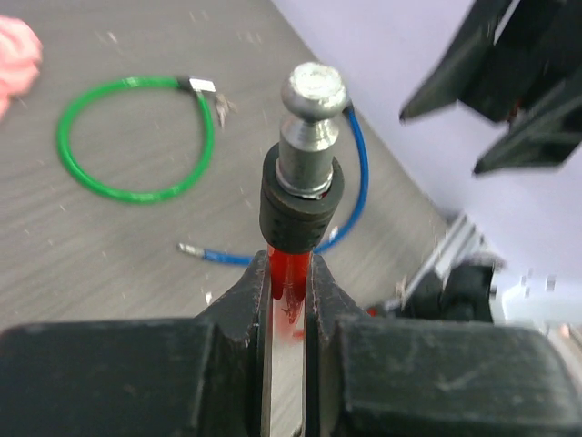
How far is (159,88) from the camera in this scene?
0.543 metres

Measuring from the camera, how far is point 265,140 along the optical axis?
1.980 feet

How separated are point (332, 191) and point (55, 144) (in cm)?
46.7

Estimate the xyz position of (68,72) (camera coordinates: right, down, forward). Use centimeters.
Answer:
(-30.4, -20.1, 48.1)

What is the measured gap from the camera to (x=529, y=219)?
2.361ft

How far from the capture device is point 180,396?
0.110ft

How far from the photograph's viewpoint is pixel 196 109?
0.560m

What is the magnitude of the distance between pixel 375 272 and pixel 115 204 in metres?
0.408

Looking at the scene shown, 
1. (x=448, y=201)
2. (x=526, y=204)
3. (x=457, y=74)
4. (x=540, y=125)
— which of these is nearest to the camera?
(x=540, y=125)

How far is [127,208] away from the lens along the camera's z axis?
44.4cm

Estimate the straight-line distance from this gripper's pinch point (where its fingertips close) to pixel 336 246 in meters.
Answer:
0.442

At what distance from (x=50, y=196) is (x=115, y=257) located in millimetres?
101

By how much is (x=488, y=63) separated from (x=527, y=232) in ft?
1.983

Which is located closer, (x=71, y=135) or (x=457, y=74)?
(x=457, y=74)

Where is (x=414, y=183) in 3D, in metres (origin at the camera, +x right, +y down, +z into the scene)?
(0.263, -0.078, 0.763)

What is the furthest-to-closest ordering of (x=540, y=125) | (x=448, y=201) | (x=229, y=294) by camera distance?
(x=448, y=201)
(x=540, y=125)
(x=229, y=294)

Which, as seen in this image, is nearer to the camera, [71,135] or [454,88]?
[454,88]

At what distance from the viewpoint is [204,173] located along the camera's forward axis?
1.701ft

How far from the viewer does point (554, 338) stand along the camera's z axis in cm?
76.6

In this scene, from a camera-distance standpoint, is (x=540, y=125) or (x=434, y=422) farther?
(x=540, y=125)

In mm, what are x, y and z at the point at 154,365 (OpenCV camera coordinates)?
(-12, 13, 32)

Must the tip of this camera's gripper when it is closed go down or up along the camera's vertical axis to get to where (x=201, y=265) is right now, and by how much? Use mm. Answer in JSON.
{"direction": "down", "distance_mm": 42}

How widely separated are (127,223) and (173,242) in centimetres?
5.9

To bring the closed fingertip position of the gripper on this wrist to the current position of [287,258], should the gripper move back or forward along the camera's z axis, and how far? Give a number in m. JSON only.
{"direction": "back", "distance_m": 0.044}

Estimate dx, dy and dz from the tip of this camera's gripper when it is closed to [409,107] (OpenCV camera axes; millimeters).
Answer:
(83, -93, 94)

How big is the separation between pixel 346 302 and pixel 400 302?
1.784 ft

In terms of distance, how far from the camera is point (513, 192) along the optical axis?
714mm
